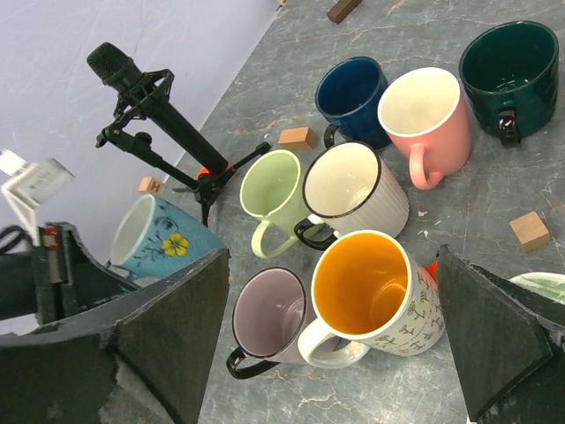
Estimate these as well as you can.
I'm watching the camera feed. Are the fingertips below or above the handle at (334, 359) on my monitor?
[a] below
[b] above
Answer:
[b] above
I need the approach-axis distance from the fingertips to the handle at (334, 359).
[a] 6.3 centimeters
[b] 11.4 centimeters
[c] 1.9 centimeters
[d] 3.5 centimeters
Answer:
[d] 3.5 centimeters
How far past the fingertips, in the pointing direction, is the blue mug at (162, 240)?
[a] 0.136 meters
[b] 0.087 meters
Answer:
[a] 0.136 meters
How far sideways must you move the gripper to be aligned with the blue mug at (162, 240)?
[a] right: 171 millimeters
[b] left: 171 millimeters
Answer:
[b] left: 171 millimeters
